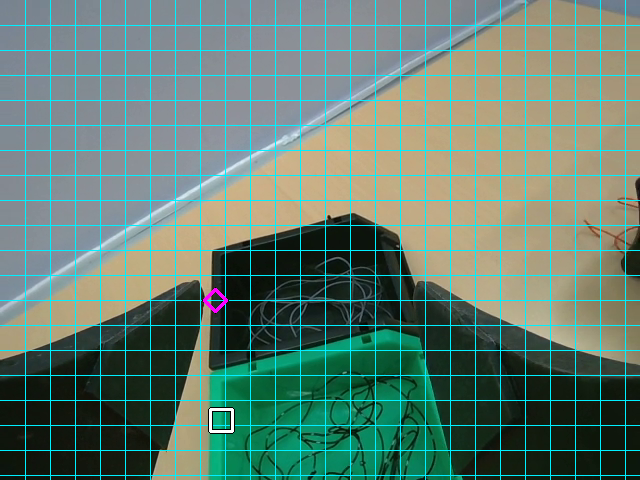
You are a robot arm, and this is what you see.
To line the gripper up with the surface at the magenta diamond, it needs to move 0.085 m left.
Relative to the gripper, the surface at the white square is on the left.
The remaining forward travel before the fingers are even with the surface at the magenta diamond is 0.092 m.
